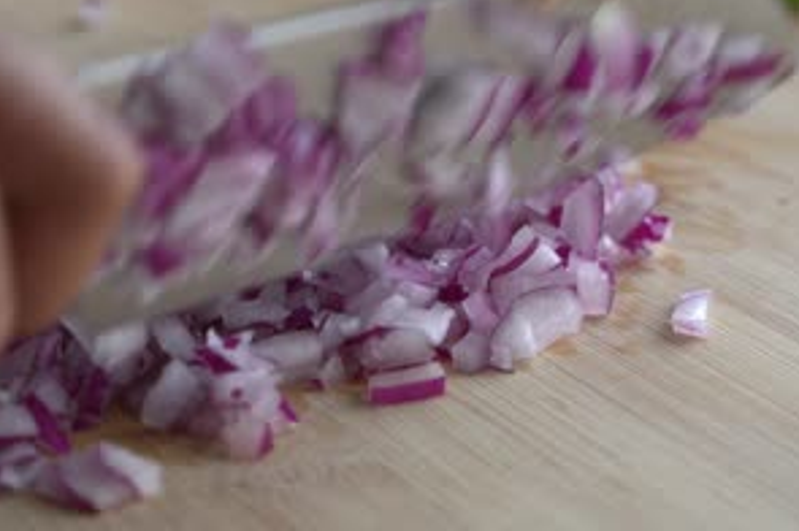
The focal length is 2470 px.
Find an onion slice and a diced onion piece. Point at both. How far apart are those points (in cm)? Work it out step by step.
Onion slice: pixel (407, 386), depth ≈ 50.2 cm
Diced onion piece: pixel (101, 478), depth ≈ 47.1 cm
Gap in the image plane ≈ 6.3 cm
Depth gap = 50.2 - 47.1 = 3.1 cm
Total distance = √(gap in the image plane² + depth gap²) = √(6.3² + 3.1²) = 7.0 cm
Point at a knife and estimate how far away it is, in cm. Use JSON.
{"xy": [445, 58], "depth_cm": 46.9}
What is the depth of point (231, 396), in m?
0.489
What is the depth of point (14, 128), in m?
0.378
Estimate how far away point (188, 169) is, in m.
0.437
